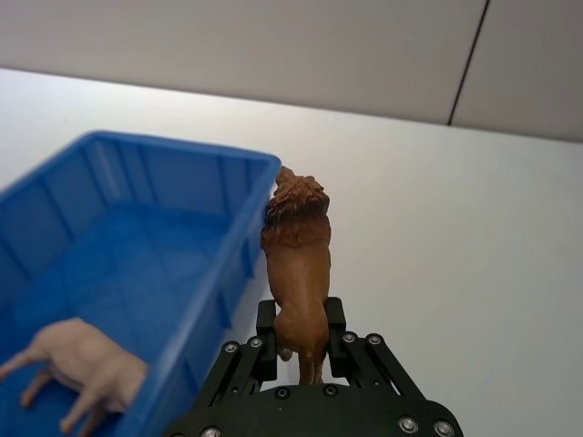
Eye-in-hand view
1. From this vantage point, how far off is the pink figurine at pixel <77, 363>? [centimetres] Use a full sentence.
The pink figurine at pixel <77, 363> is at a depth of 19.0 cm.
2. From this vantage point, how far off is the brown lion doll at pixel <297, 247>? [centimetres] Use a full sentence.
The brown lion doll at pixel <297, 247> is at a depth of 16.5 cm.
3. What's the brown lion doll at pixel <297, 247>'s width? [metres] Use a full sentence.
To grasp the brown lion doll at pixel <297, 247>, the gripper must open about 0.028 m.
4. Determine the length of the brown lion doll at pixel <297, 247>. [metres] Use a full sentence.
Along its longest axis, the brown lion doll at pixel <297, 247> measures 0.080 m.
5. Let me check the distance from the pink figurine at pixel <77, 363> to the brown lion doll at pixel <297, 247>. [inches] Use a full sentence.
The real-world distance between the pink figurine at pixel <77, 363> and the brown lion doll at pixel <297, 247> is approximately 5.3 in.
